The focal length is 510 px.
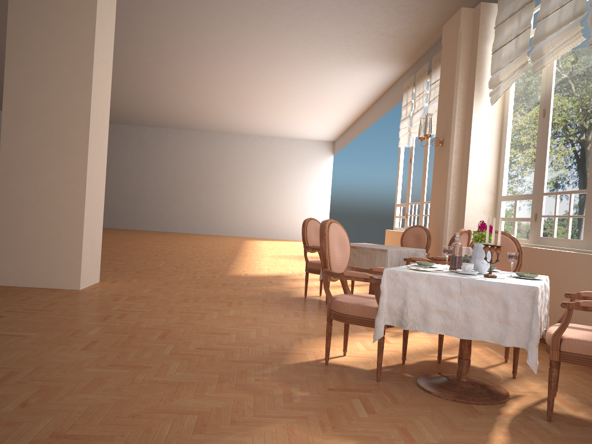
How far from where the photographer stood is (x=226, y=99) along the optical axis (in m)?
14.0

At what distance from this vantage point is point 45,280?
17.7 ft

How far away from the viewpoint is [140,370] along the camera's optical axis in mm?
2909

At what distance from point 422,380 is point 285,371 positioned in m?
0.82

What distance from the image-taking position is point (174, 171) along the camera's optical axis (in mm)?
19866

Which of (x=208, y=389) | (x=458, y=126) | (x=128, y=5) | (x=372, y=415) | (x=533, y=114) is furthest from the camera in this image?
(x=128, y=5)

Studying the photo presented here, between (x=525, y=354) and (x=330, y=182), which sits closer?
(x=525, y=354)

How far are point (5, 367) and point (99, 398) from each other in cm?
74

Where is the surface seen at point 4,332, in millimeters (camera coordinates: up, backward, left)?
(-715, -3528, 2007)

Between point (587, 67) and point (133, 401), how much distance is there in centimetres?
429

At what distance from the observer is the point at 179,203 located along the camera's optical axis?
65.3 ft

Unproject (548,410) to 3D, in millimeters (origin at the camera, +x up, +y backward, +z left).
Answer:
(-903, -2544, -1255)

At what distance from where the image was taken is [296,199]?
2022 centimetres

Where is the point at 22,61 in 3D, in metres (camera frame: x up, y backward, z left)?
(1.73, -5.32, 2.84)

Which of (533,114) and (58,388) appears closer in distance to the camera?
(58,388)

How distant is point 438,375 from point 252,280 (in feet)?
14.4

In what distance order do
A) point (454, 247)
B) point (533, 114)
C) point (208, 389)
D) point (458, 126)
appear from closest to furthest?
point (208, 389), point (454, 247), point (533, 114), point (458, 126)

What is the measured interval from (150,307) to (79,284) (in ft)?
3.86

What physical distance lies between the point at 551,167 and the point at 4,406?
4.60 metres

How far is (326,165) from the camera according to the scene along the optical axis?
20.3 meters

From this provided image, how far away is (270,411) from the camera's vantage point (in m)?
2.43

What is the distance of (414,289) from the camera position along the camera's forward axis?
107 inches

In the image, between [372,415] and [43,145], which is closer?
[372,415]
